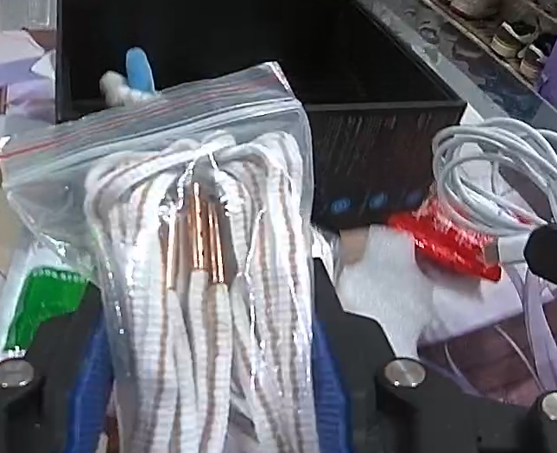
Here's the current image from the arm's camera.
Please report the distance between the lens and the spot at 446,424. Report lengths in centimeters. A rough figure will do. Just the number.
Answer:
7
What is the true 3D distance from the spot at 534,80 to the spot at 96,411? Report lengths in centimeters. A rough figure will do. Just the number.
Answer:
166
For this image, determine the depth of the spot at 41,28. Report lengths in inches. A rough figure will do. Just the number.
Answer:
13
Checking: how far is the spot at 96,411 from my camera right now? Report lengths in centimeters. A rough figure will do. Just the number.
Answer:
8
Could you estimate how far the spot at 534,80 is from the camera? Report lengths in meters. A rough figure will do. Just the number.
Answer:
1.45
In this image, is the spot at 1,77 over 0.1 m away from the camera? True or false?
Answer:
True
